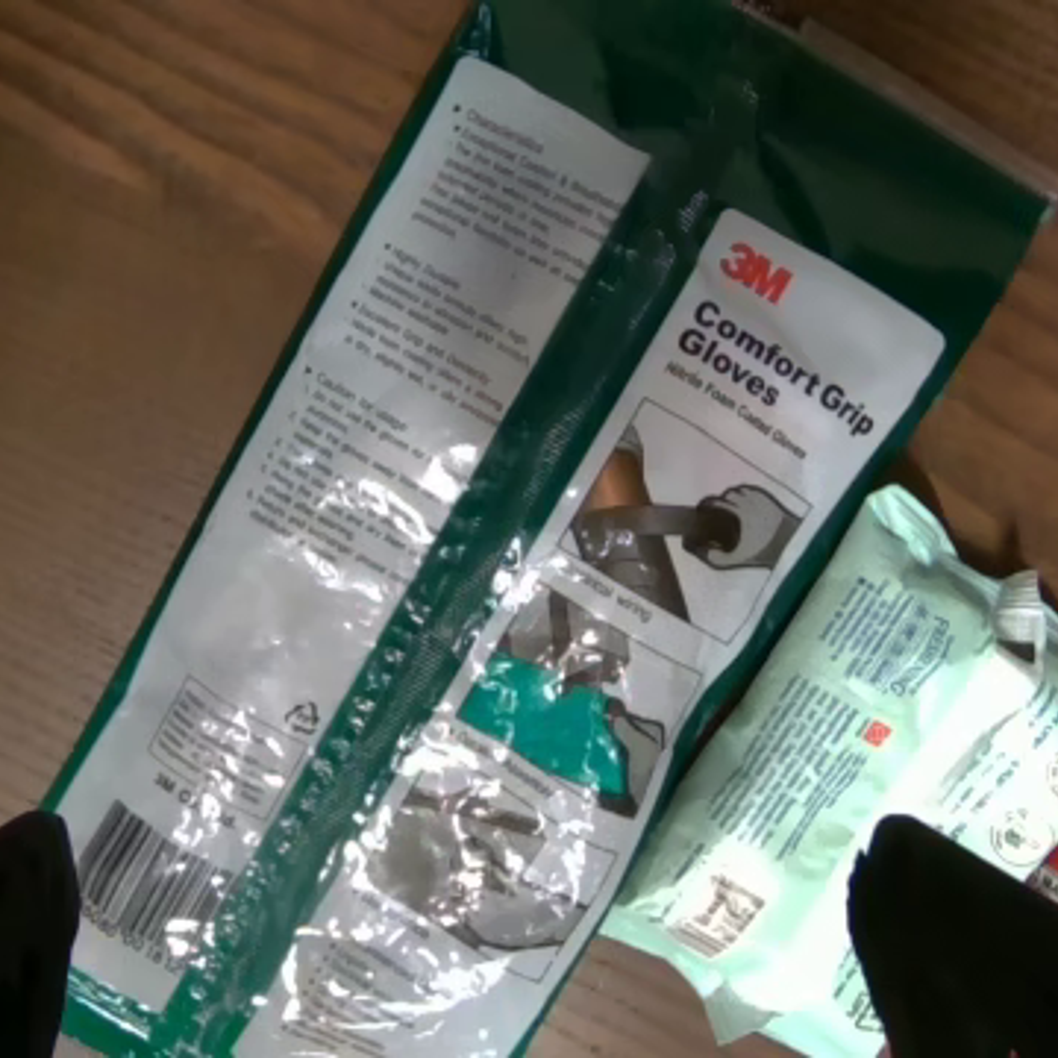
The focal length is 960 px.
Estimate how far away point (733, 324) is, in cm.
21.2
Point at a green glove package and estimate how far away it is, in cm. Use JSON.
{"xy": [668, 274], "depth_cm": 21.1}
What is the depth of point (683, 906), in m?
0.225
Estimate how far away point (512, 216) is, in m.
0.215
